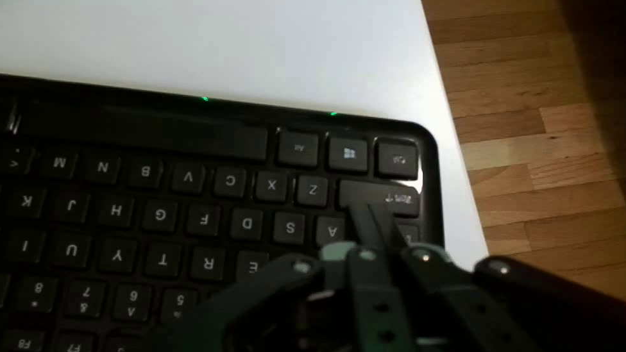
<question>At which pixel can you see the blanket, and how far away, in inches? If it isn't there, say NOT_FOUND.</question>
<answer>NOT_FOUND</answer>
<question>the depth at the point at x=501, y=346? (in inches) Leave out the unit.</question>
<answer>3.4</answer>
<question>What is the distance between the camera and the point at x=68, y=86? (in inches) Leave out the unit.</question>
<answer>8.6</answer>
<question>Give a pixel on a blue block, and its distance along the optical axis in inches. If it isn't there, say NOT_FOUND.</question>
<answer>NOT_FOUND</answer>
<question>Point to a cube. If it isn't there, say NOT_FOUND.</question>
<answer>NOT_FOUND</answer>
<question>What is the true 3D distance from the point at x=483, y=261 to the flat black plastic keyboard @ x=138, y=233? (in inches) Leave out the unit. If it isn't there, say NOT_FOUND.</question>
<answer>5.5</answer>
